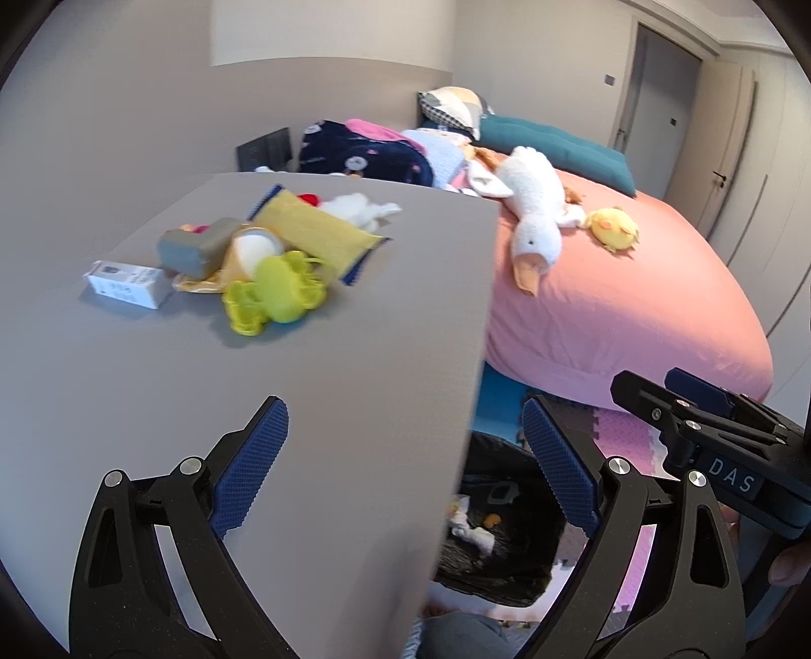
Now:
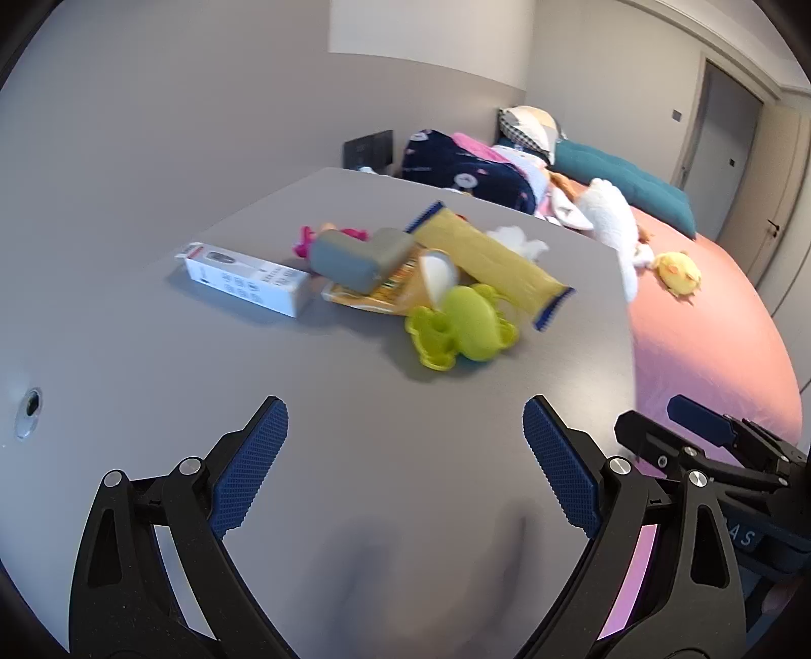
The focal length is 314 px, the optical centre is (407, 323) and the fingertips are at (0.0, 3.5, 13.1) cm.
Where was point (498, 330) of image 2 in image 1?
[302, 291]
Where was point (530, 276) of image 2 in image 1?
[338, 234]
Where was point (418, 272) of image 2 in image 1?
[233, 250]
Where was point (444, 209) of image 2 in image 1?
[283, 191]
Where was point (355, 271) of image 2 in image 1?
[188, 260]
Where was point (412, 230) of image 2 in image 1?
[253, 216]
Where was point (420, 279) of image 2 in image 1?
[235, 256]
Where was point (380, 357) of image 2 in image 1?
[208, 331]
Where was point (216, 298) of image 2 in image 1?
[109, 305]
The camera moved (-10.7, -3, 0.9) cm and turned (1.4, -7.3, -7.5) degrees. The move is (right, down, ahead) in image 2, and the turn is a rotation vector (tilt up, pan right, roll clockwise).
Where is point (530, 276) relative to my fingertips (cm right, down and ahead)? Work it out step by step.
Match in image 1: (338, 234)
Lens distortion: too large to triangulate
Estimated depth ≈ 22.3 cm
Right of the camera ≈ 9.3 cm
Down from the camera ≈ -3.5 cm
From the fingertips = (right, down, depth) - fingertips = (9.3, -3.5, 22.3) - (0.0, 3.5, 13.1) = (9.3, -7.0, 9.2) cm
Is that point where the fingertips would close? no
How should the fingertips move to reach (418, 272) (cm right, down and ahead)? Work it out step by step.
Match in image 1: (233, 250)
Lens distortion: too large to triangulate
Estimated depth ≈ 21.8 cm
Right of the camera = (x - centre x) × depth / focal length = (418 - 407) × 21.8 / 314 = 0.8 cm
Down from the camera = (y - centre y) × depth / focal length = (272 - 323) × 21.8 / 314 = -3.5 cm
From the fingertips = (right, down, depth) - fingertips = (0.8, -3.5, 21.8) - (0.0, 3.5, 13.1) = (0.8, -7.0, 8.7) cm
Is that point where the fingertips would close? no
